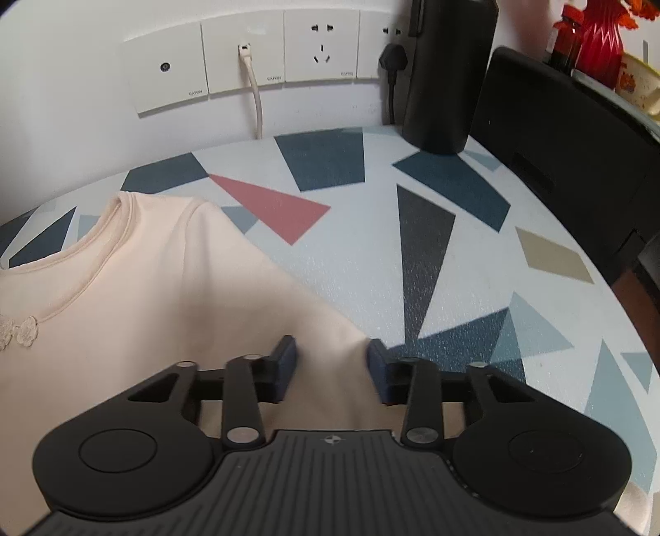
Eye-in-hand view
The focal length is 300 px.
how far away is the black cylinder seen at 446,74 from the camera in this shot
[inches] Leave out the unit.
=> 9.9
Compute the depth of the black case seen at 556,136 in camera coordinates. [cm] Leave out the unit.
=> 25.1
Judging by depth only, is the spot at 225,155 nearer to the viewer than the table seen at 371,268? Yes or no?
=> No
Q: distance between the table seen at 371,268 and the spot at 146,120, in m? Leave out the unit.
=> 0.293
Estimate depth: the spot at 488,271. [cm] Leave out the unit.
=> 21.7
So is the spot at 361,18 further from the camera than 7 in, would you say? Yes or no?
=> Yes
